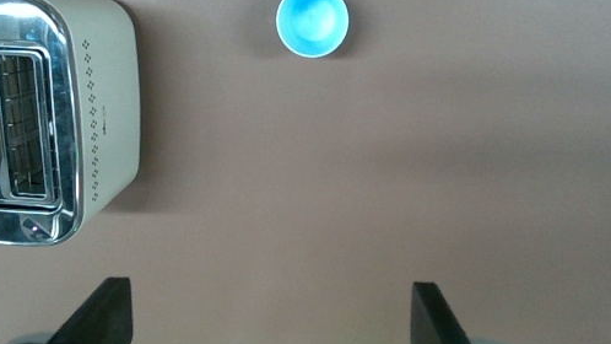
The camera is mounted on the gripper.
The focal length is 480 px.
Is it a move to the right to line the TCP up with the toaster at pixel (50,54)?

no

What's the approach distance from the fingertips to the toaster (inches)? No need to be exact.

11 inches

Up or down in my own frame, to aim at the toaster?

up

